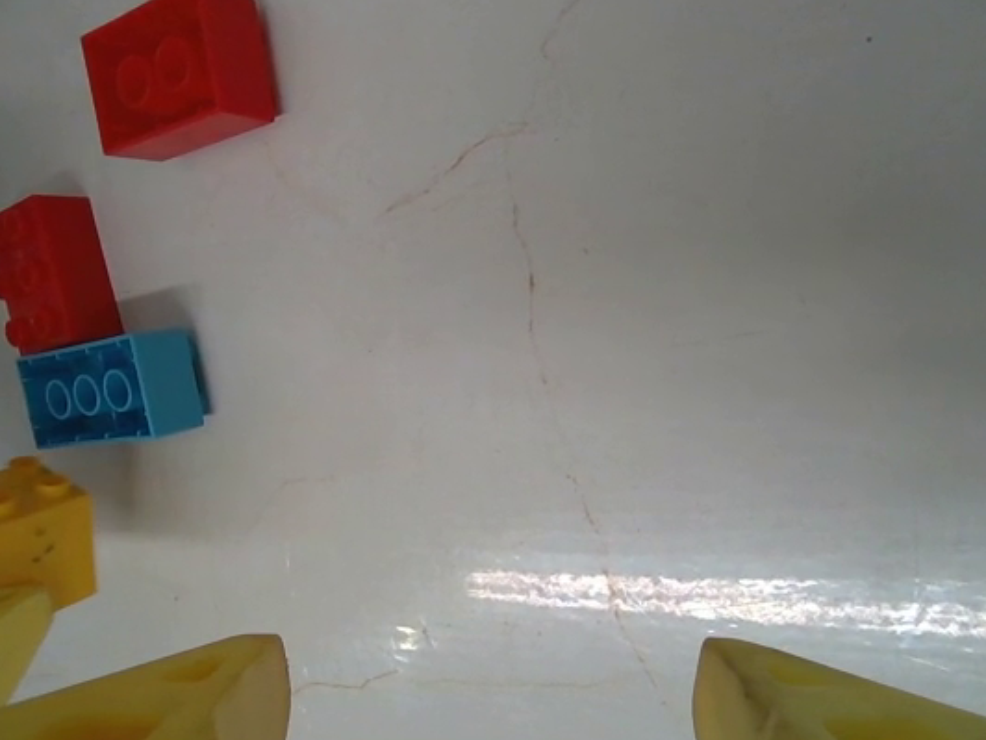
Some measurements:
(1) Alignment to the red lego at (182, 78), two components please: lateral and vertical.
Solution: Left by 7.8cm and up by 6.5cm.
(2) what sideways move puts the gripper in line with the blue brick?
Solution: Left by 10.8cm.
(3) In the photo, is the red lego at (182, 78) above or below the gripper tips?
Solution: Above.
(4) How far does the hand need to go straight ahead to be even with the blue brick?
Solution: 12.6cm.
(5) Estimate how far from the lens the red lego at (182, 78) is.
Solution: 18.3cm.
